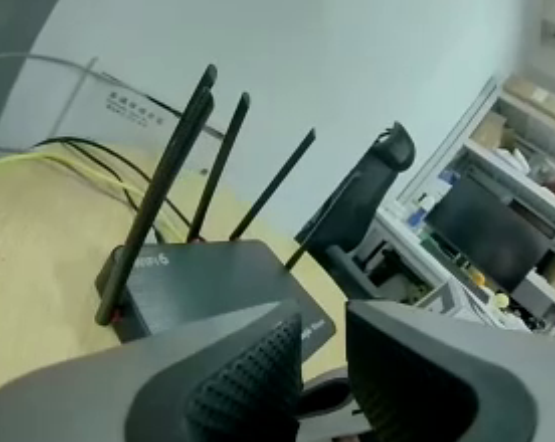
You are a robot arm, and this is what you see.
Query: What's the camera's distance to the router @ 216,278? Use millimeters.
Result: around 346 mm
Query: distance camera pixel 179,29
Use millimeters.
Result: around 454 mm
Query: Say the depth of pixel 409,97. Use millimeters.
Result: around 926 mm
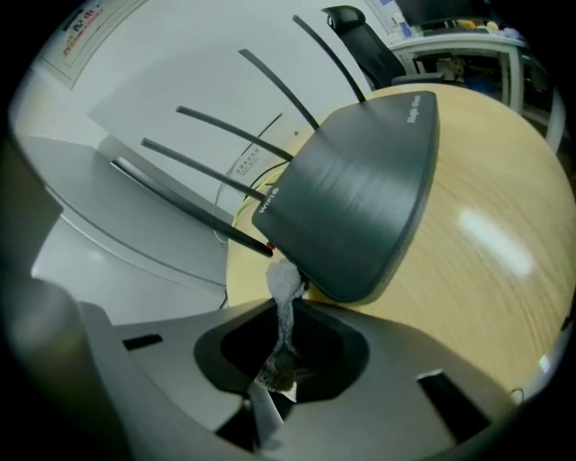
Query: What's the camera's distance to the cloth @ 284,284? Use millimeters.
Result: around 108 mm
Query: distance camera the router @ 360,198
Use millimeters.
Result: around 90 mm
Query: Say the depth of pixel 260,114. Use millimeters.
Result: around 379 mm
